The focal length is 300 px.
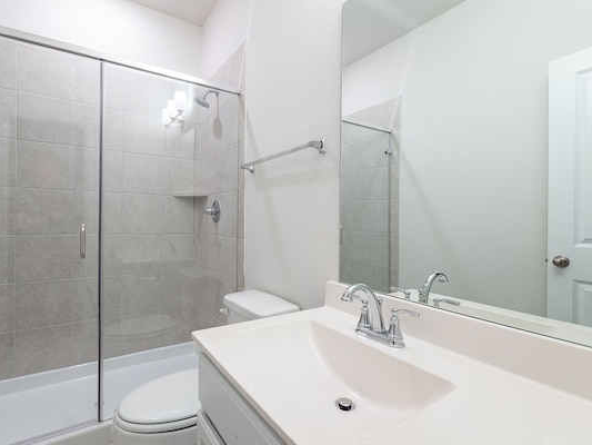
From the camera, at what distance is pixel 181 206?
1.99 meters

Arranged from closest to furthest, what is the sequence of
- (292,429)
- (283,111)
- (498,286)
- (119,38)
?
(292,429)
(498,286)
(283,111)
(119,38)

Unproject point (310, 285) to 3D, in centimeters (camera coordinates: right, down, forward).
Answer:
(5, 26, 126)

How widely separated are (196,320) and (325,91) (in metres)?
1.66

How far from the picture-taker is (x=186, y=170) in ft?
6.52

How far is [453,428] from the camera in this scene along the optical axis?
0.49 meters

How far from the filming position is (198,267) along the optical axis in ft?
6.66

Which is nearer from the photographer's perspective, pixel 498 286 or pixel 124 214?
pixel 498 286

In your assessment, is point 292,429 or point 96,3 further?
point 96,3

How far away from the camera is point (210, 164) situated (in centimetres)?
197

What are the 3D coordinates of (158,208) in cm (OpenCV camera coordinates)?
(-92, -9, 193)

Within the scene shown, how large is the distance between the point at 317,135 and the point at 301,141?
0.33 feet

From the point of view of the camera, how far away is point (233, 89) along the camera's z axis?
1863mm

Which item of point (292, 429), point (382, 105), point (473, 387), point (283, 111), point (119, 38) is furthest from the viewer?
point (119, 38)

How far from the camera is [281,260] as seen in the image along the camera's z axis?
143 cm

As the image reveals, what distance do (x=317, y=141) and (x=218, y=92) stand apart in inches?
41.4

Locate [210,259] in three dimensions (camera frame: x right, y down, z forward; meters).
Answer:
(-0.58, 0.25, 1.99)

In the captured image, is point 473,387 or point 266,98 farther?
point 266,98

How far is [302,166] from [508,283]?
2.72 ft

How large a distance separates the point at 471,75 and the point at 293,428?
0.90 m

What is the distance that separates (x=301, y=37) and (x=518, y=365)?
4.43 ft

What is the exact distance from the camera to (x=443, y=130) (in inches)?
34.4

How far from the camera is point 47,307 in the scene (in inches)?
69.9
